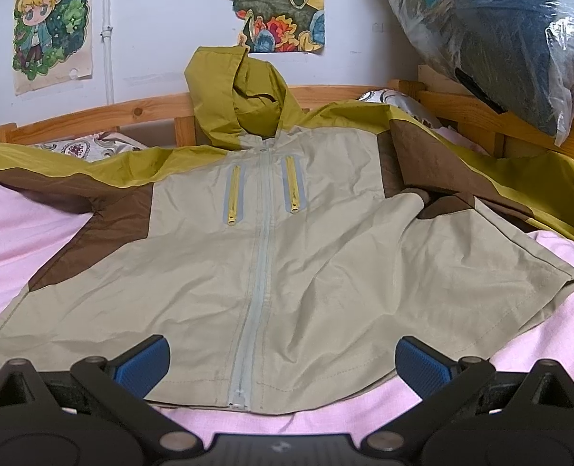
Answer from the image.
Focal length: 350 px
Looking at this photo, what's the depth of the point at (550, 73)? Tell me briefly. Answer: 26.8 centimeters, roughly.
Which one is closer to the lens, the wooden rail at (136, 114) or the jacket at (279, 247), in this image? Tell me briefly. Answer: Should be the jacket.
When you look at this photo, can you tell me which of the two, the point at (409, 111) or the point at (151, 305), is positioned farther away from the camera that took it? Tell me briefly. Answer: I think the point at (409, 111).
How far apart, point to point, are the point at (377, 302) and the wooden rail at (136, 114)? Tell me briefly. Answer: Best guess: 68.3 centimeters.
What's nearer the camera in this picture, the point at (377, 302) or the point at (435, 83)? Tell me briefly. Answer: That would be the point at (377, 302).
What's the depth to the point at (361, 265)? Tell me briefly. Answer: I'd estimate 34.2 centimeters.
